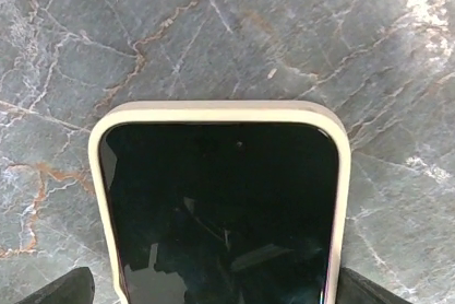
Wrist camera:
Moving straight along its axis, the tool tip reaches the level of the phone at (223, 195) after 0.7 cm.
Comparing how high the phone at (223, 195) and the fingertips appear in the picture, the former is higher.
